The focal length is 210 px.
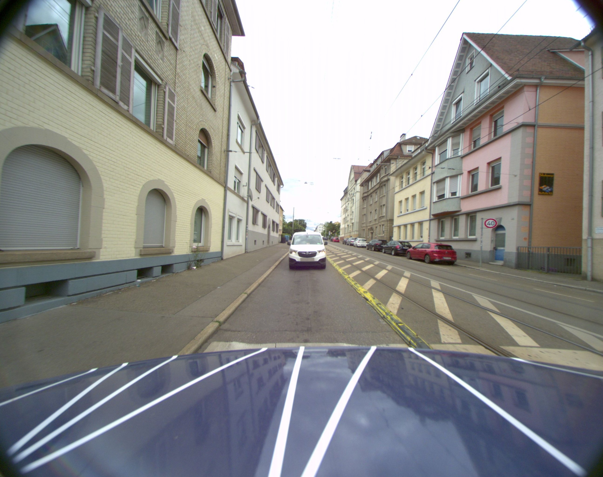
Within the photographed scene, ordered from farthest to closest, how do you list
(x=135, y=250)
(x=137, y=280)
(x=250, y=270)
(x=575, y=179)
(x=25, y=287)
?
(x=575, y=179) > (x=250, y=270) > (x=137, y=280) > (x=135, y=250) > (x=25, y=287)

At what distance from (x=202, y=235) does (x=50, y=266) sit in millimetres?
5813

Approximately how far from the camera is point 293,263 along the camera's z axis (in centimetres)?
958

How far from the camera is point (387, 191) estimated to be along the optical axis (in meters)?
33.3

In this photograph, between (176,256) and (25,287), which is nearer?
(25,287)

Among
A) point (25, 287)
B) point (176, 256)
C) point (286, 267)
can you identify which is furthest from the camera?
point (286, 267)

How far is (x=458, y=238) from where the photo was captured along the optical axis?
1758 centimetres

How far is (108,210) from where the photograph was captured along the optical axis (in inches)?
184

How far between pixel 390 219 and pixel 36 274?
112 ft

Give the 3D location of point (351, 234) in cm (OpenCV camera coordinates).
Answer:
(1317, -169, 5711)

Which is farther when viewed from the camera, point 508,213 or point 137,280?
point 508,213

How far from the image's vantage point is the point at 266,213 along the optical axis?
21.6m

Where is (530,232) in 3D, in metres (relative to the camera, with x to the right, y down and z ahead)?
(13.10, -0.47, 12.17)

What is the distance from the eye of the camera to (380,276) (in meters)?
10.7

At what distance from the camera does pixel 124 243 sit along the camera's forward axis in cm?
512

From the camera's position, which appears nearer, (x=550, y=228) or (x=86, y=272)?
(x=86, y=272)

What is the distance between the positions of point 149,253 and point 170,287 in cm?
123

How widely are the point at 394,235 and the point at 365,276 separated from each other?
81.2ft

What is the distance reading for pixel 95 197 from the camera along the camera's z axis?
4.36 meters

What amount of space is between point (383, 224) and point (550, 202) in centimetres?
2171

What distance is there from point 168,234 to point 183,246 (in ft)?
2.94

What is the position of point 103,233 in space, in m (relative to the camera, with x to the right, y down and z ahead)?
(-4.32, -0.17, 4.59)

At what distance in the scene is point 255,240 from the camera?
17480 millimetres
